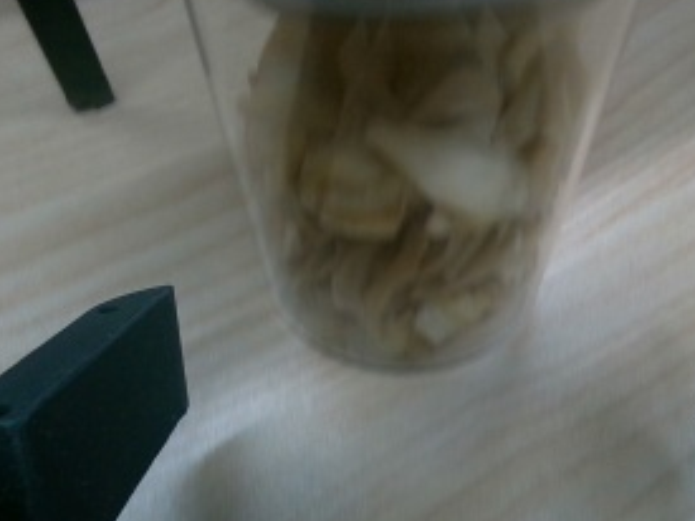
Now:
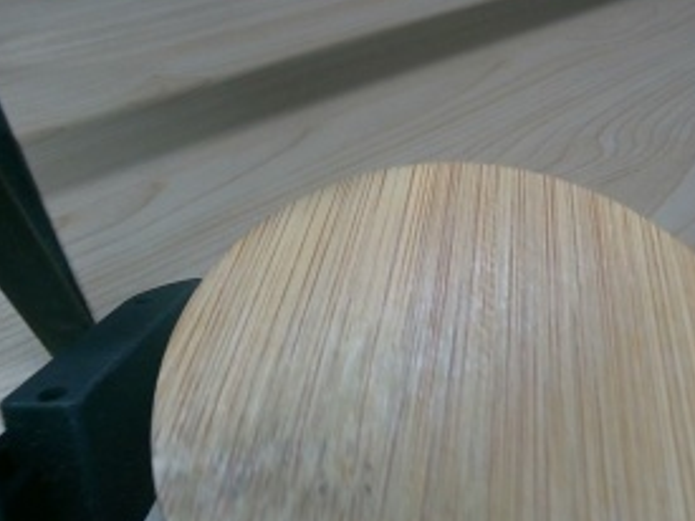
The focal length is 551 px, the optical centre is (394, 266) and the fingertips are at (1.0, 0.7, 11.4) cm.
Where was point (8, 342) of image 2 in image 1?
[27, 99]
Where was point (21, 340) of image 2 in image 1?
[40, 97]
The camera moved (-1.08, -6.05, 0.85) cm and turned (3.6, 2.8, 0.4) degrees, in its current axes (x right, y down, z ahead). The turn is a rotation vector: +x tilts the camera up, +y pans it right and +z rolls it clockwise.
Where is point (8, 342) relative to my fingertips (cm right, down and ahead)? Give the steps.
Same point in image 1: (27, 99)
Lens distortion: small
Without the rotation = (27, 99) rotated by (-3.6, -2.8, -0.4) degrees = (-8, 134)
Disparity in y = 134 - 342 = -208 px
Pixels from centre = 134 - 266 = -132 px
Depth = (focal length * move down - pixels from centre * move ahead) / disparity = (551 * (-6.05) - (-132) * 0.85) / (-208) = (-3333.55 - (-112.2)) / (-208) = -3221.35 / (-208) = 15.5 cm
Right of the camera ~ -11.0 cm
Down from the camera ~ 2.2 cm
From the fingertips = (right, down, depth) - fingertips = (-11.0, 2.2, 15.5) - (1.0, 0.7, 11.4) = (-12.0, 1.5, 4.1) cm
Between the fingers? no
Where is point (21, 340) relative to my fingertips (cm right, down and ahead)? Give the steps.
Same point in image 1: (40, 97)
Lens distortion: small
Without the rotation = (40, 97) rotated by (-3.6, -2.8, -0.4) degrees = (6, 132)
Disparity in y = 132 - 340 = -208 px
Pixels from centre = 132 - 266 = -134 px
Depth = (focal length * move down - pixels from centre * move ahead) / disparity = (551 * (-6.05) - (-134) * 0.85) / (-208) = (-3333.55 - (-113.9)) / (-208) = -3219.65 / (-208) = 15.5 cm
Right of the camera = (x - centre x) * depth / focal length = (21 - 394) * 15.5 / 551 = -10.5 cm
Down from the camera = (y - centre y) * depth / focal length = (340 - 266) * 15.5 / 551 = 2.1 cm
From the fingertips = (right, down, depth) - fingertips = (-10.5, 2.1, 15.5) - (1.0, 0.7, 11.4) = (-11.5, 1.4, 4.1) cm
Between the fingers? no
